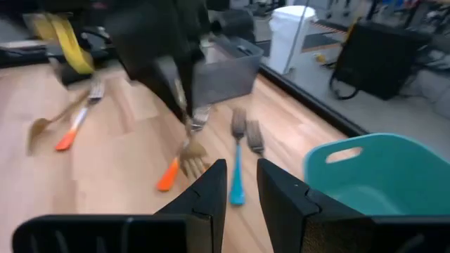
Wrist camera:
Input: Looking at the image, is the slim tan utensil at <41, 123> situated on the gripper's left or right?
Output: It's left for the slim tan utensil at <41, 123>.
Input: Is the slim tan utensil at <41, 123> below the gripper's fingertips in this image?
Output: No.
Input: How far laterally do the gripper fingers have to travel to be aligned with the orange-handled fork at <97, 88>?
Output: Estimate: 25.9 centimetres left.
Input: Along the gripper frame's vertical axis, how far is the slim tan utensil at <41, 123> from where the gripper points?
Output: Move the gripper 5.7 centimetres down.
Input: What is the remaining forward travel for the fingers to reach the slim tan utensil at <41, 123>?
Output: I'd say 22.4 centimetres.
